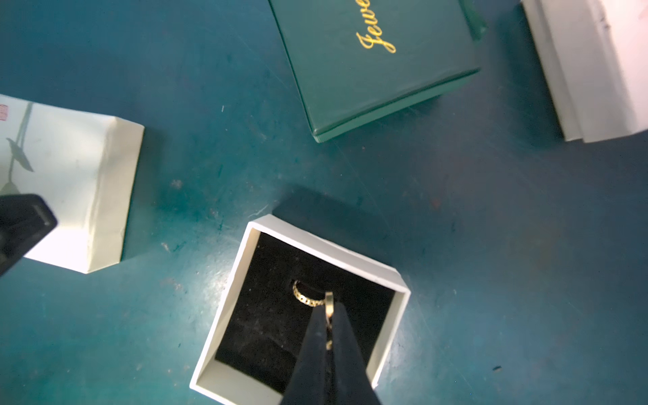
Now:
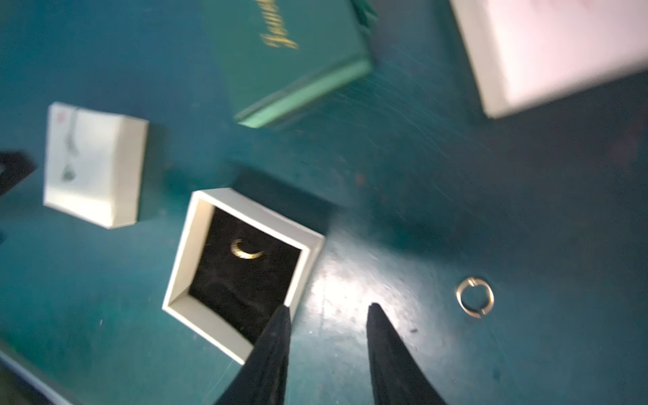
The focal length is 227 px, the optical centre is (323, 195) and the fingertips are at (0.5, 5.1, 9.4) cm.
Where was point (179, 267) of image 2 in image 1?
[216, 327]
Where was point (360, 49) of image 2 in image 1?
[474, 63]
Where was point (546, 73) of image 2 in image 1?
out of view
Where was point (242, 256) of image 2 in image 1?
[307, 304]
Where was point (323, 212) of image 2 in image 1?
[392, 241]
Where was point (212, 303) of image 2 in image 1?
[256, 368]
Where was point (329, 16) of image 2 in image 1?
[440, 24]
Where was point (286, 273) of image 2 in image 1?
[367, 320]
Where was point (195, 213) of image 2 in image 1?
[244, 251]
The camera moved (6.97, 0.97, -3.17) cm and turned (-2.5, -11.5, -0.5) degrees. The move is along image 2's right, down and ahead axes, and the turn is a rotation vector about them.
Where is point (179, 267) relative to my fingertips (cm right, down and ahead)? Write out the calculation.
Match in image 1: (216, 327)
Lens distortion: small
Corrected for the turn = (216, 327) rotated by (2.5, 11.5, 0.5) degrees = (268, 305)
Shift in x = 268 - 179 = 89 px
Pixels from centre = 268 - 323 = -55 px
Depth = (focal length * move right - pixels from centre * move ahead) / shift = (227 * 6.97 - (-55) * (-3.17)) / 89 = (1582.19 - 174.35) / 89 = 1407.84 / 89 = 15.8 cm
Right of the camera ~ -10.1 cm
Down from the camera ~ 4.7 cm
From the fingertips = (right, down, depth) - fingertips = (-10.1, 4.7, 15.8) - (0.5, 5.1, 9.4) = (-10.6, -0.4, 6.4) cm
Between the fingers? no
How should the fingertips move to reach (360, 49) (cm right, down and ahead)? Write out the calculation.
Match in image 1: (474, 63)
Lens distortion: small
Corrected for the turn = (474, 63) rotated by (2.5, 11.5, 0.5) degrees = (559, 25)
Shift in x = 559 - 360 = 199 px
Pixels from centre = 559 - 323 = 236 px
Depth = (focal length * move right - pixels from centre * move ahead) / shift = (227 * 6.97 - 236 * (-3.17)) / 199 = (1582.19 - (-748.12)) / 199 = 2330.31 / 199 = 11.7 cm
Right of the camera ~ 1.9 cm
Down from the camera ~ -7.0 cm
From the fingertips = (right, down, depth) - fingertips = (1.9, -7.0, 11.7) - (0.5, 5.1, 9.4) = (1.4, -12.1, 2.3) cm
Between the fingers? no
